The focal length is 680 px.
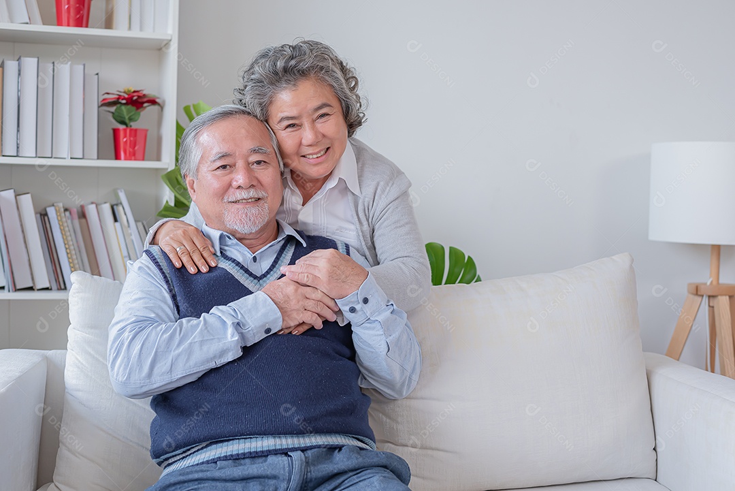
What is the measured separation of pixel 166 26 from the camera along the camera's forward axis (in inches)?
85.9

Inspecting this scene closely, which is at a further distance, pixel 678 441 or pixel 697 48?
pixel 697 48

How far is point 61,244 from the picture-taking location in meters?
2.18

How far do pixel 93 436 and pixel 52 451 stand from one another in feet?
0.58

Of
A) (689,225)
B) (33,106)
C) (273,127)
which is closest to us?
(273,127)

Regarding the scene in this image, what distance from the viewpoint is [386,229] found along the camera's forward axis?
5.42 feet

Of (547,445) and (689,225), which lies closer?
(547,445)

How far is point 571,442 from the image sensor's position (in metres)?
1.62

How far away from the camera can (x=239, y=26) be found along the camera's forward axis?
2.45 metres

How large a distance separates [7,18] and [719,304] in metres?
2.76

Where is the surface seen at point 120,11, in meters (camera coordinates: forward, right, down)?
(2.18, -0.79, -0.75)

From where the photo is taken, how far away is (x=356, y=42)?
2568mm

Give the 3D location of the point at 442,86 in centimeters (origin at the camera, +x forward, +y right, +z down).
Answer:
(266, 29, -62)

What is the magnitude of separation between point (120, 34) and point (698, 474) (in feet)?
6.61

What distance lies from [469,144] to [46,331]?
172 cm

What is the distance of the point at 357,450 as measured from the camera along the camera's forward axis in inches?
53.2

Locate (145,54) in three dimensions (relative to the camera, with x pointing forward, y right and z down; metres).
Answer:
(2.37, -0.78, -0.67)

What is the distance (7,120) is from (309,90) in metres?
1.08

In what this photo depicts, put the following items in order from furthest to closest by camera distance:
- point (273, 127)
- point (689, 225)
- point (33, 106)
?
point (689, 225), point (33, 106), point (273, 127)

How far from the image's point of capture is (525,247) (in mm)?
2811

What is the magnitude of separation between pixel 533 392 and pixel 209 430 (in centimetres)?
78

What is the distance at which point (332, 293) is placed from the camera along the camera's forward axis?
1.40 m
